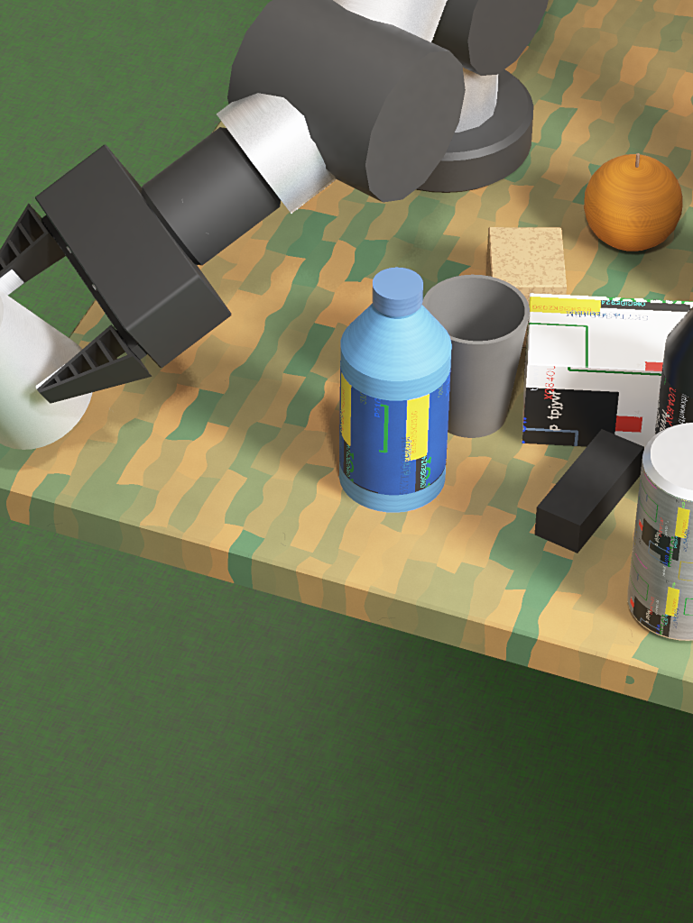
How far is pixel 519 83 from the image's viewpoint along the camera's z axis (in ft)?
6.735

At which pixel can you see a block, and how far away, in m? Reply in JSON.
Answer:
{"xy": [588, 490], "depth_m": 1.762}

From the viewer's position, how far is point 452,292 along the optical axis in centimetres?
181.3

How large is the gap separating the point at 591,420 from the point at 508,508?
3.19 inches

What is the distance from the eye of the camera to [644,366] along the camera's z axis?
1.780 metres

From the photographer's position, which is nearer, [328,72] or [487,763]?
[328,72]

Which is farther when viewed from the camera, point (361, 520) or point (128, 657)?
point (128, 657)

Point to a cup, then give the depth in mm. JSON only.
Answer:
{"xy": [480, 348], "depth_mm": 1767}

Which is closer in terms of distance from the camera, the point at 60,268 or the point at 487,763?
the point at 487,763

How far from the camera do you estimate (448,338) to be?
1730mm

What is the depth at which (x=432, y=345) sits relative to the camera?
171.2 centimetres

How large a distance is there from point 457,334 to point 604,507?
6.11 inches

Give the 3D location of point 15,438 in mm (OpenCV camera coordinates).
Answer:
(-202, -14, 1760)

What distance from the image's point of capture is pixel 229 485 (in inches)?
70.75

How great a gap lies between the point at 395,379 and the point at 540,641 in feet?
0.584

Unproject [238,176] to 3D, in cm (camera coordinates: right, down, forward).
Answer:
(-6.4, -16.9, 170.4)

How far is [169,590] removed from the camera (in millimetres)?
2829

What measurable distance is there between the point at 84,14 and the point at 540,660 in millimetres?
2001

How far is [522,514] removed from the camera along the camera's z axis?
1781 millimetres
